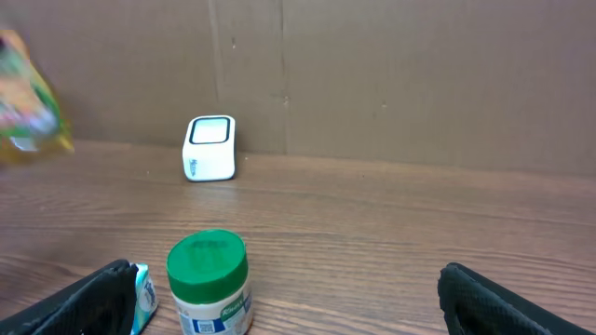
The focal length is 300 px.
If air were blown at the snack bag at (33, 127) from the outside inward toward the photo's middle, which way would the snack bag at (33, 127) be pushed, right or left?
right
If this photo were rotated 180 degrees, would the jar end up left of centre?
no
